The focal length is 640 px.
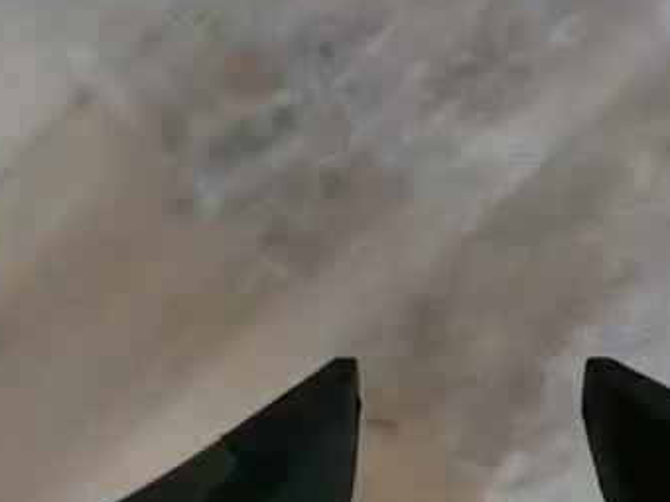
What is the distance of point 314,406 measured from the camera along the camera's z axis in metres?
0.084

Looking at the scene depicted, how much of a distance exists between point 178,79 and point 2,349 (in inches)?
2.87

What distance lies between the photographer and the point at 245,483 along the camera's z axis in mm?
64

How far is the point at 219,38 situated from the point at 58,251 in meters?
0.059

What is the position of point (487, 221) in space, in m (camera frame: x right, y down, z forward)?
(0.034, -0.006, 0.138)

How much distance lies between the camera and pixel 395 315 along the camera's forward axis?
0.142 m

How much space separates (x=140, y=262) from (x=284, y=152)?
40 mm

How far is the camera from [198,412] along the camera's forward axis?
0.489 feet

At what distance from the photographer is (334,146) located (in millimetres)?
141

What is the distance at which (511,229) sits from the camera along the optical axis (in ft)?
0.450

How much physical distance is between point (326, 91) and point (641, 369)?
0.093 m

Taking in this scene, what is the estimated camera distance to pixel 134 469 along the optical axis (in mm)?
152

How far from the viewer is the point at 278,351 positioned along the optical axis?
14.6 cm

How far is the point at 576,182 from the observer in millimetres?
135

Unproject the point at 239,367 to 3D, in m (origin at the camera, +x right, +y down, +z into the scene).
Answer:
(-0.021, 0.026, 0.147)

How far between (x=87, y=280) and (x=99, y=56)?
0.049 m

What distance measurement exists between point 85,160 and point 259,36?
47mm

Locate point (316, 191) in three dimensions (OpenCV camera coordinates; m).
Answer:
(-0.004, -0.013, 0.142)
